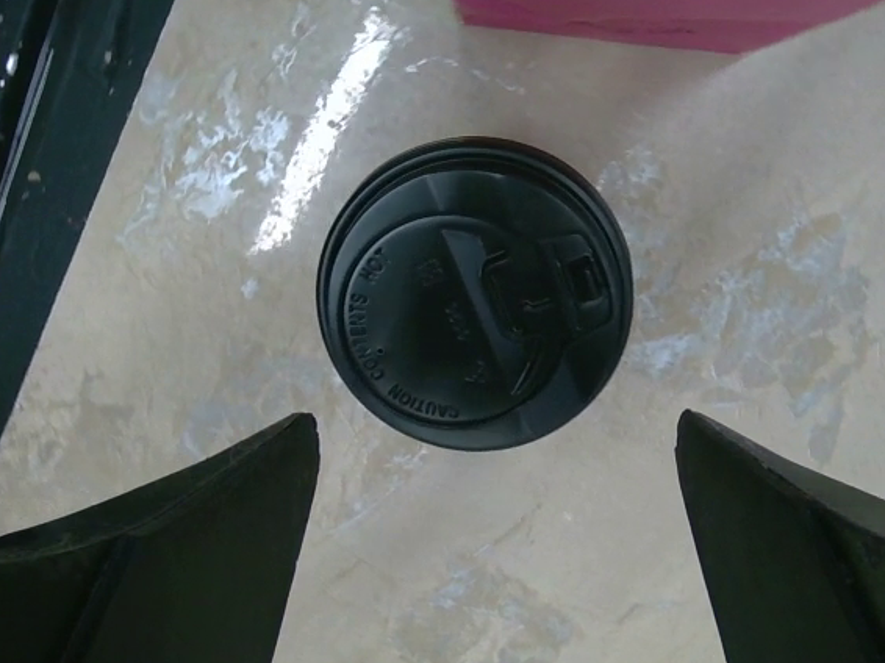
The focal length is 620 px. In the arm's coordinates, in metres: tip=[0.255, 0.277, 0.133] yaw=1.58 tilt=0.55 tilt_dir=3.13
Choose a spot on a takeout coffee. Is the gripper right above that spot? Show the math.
Takeout coffee: at (474, 316)
Where the gripper would land: (495, 390)
Offset right in the image: about -0.006 m
Offset up in the image: about 0.021 m
Image right, in the arm's axes = (cos(yaw), sin(yaw)) = (cos(1.58), sin(1.58)) = (-0.009, 1.000)
Image up, in the arm's axes = (-sin(yaw), cos(yaw)) = (-1.000, -0.009)
Move = offset right * image right + offset up * image up = -0.006 * (-0.009, 1.000) + 0.021 * (-1.000, -0.009) = (-0.021, -0.006) m
Target = tip + move = (0.255, 0.277) + (-0.021, -0.006) = (0.234, 0.271) m
Distance to move = sqrt((-0.021)^2 + (-0.006)^2) = 0.022 m
Lined up (within 0.02 m)? 0.022 >= 0.02, so no
